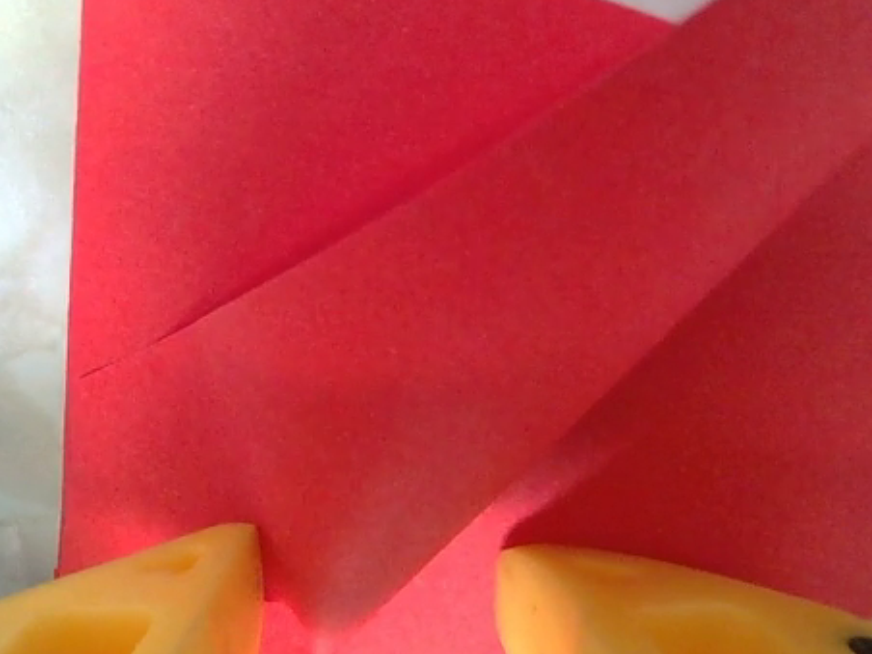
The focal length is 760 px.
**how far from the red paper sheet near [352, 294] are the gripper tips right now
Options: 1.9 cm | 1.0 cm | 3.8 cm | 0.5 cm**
3.8 cm

